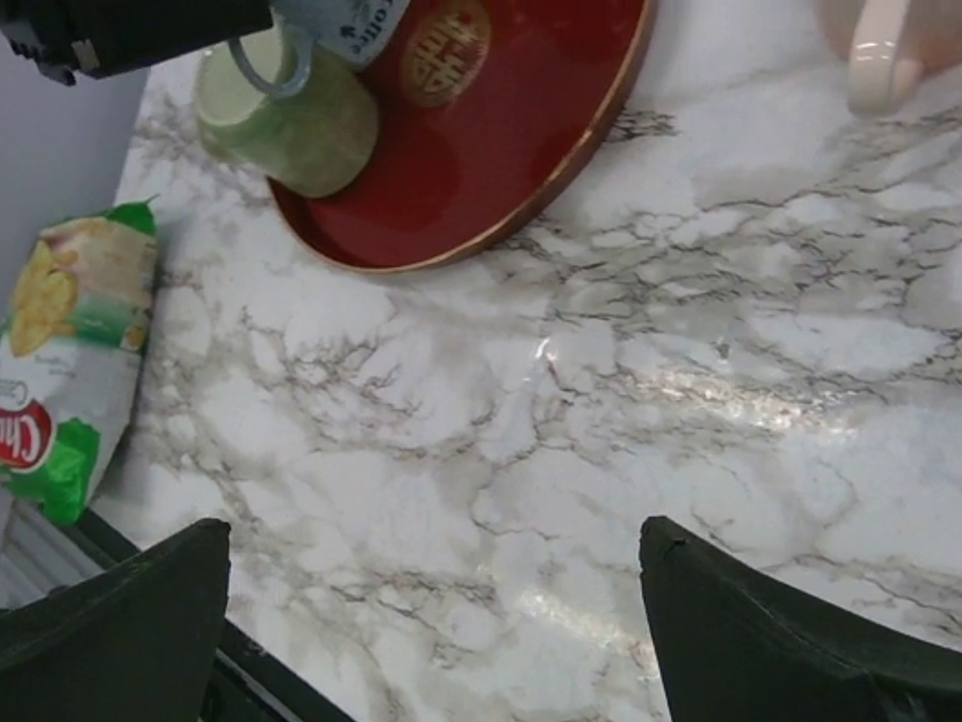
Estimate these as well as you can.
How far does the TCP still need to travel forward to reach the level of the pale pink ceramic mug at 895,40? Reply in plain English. For the fingertips to be even with the pale pink ceramic mug at 895,40, the arm must advance 17.3 cm.
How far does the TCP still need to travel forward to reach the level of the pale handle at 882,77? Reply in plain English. For the fingertips to be even with the pale handle at 882,77, the arm must advance 16.8 cm.
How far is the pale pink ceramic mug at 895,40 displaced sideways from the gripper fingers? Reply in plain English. Centering the tool tip on the pale pink ceramic mug at 895,40 calls for a sideways translation of 15.3 cm to the right.
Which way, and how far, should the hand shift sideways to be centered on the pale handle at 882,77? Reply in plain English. Lining my fingers up with the pale handle at 882,77 takes a sideways move of 15.1 cm to the right.
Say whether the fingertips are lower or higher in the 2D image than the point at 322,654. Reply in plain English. In the 2D image, the fingertips appear higher than the point at 322,654.
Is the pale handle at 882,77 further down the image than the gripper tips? No.
